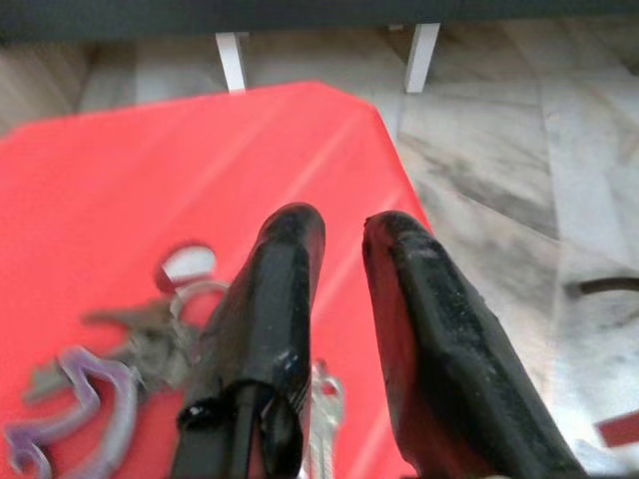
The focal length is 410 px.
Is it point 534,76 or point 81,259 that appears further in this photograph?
point 534,76

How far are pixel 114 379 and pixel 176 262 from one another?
0.060m

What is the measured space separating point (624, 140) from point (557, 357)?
0.537 meters

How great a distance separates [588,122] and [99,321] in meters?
1.018

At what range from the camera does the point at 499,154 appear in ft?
2.712

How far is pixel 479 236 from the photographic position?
72.9cm

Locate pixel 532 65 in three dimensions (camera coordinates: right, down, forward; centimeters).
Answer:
(52.1, -39.7, 96.3)

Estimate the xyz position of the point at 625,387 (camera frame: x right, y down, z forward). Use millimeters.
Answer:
(456, 233, 587)

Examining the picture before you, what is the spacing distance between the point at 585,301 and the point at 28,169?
2.520 ft

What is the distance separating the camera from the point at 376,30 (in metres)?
1.030

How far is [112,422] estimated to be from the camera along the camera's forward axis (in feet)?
0.513

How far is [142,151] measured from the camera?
0.239m

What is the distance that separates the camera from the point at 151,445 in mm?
153

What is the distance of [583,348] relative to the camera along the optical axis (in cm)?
62.1

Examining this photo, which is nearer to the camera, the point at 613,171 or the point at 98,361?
the point at 98,361

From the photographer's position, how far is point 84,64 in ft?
3.043

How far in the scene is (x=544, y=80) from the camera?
0.937 meters

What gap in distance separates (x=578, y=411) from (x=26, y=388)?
2.195 feet

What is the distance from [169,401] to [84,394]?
3.3cm

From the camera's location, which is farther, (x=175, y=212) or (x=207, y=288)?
(x=175, y=212)

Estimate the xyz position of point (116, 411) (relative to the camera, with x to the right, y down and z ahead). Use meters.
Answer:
(-0.079, 0.072, 0.158)

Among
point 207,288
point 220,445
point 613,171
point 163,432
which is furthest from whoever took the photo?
point 613,171

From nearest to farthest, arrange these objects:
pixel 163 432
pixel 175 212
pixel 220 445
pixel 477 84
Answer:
pixel 220 445 < pixel 163 432 < pixel 175 212 < pixel 477 84
